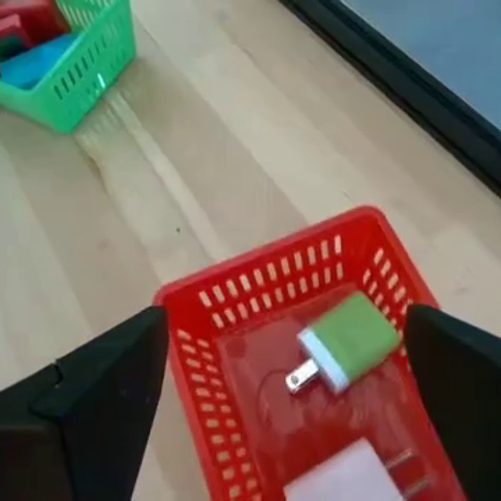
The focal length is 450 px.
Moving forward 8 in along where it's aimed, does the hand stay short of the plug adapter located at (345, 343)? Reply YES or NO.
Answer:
NO
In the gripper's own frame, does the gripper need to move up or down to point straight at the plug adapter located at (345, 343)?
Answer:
down
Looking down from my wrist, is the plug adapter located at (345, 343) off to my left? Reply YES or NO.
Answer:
NO
